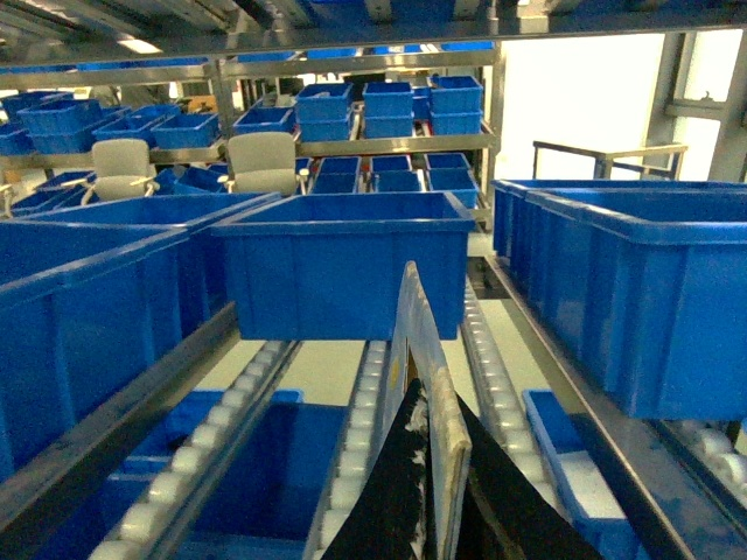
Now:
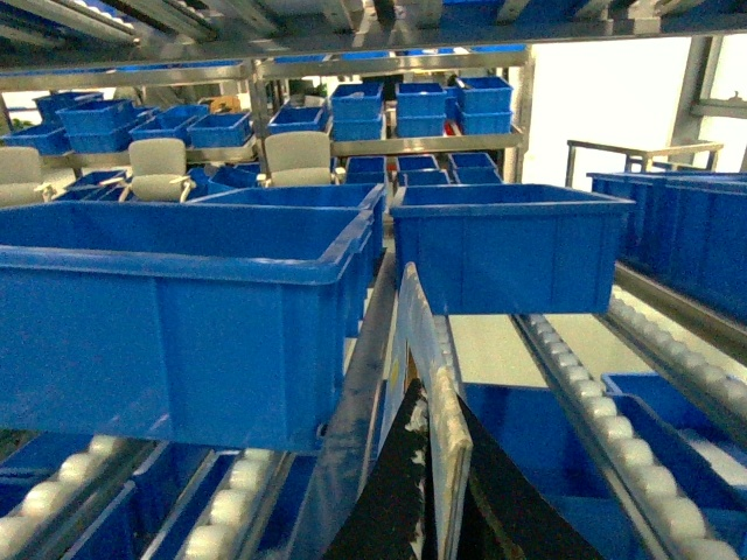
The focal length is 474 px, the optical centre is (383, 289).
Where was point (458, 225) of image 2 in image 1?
[281, 243]
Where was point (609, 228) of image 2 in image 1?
[449, 246]
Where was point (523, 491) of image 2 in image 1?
on the gripper
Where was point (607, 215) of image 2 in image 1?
[443, 232]
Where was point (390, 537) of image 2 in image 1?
on the gripper
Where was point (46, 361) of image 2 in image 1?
out of view
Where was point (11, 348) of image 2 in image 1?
out of view
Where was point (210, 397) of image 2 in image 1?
out of view
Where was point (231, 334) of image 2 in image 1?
out of view
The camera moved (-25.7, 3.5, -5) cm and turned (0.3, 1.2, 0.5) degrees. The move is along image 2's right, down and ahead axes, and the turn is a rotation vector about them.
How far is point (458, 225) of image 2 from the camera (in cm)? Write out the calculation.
Match in image 1: (281, 243)
Lens distortion: small
Corrected for the turn = (281, 243) rotated by (-0.3, -1.2, -0.5) degrees = (270, 246)
Parallax in x = 270 - 458 = -188 px
Pixels from centre = 270 - 383 = -113 px
Depth = (focal length · move right - pixels from centre · move ahead) / parallax = (474 · (-25.7) - (-113) · (-5)) / (-188) = (-12181.8 - 565) / (-188) = -12746.8 / (-188) = 67.8 cm
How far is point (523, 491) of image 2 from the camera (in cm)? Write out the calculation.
Match in image 1: it moves with the camera, so can't triangulate
Depth by eye ≈ 6.8 cm
